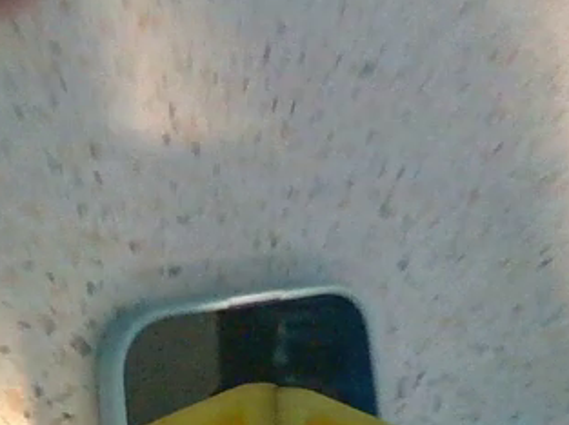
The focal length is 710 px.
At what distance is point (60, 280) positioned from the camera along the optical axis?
6.06 inches

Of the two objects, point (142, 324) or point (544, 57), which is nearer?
point (142, 324)

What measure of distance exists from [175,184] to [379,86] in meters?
0.081

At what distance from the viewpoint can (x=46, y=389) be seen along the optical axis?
0.149 metres

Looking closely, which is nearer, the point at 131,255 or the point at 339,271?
the point at 131,255

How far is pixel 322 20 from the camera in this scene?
211 millimetres

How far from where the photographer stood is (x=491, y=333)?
0.239 meters

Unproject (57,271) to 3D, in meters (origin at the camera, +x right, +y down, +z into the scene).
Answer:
(-0.049, 0.013, 0.154)

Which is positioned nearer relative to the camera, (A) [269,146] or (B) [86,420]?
(B) [86,420]

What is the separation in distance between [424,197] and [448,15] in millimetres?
69

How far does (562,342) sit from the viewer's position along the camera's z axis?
0.262 metres

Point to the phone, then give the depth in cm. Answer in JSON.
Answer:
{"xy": [319, 338], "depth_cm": 18.8}

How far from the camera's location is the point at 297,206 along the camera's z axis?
19.6 centimetres

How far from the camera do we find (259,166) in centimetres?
19.0

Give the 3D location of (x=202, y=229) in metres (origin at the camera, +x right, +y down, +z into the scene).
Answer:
(-0.020, 0.004, 0.177)

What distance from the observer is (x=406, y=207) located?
0.222 meters

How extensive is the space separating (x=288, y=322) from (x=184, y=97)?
0.063 metres

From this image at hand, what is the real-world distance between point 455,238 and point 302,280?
0.215 feet
